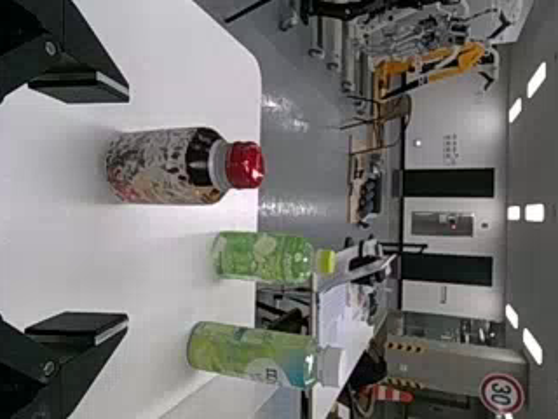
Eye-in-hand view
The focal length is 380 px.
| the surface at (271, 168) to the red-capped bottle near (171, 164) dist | 240 centimetres |
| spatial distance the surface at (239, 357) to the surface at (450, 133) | 892 centimetres |
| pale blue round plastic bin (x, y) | not in view |
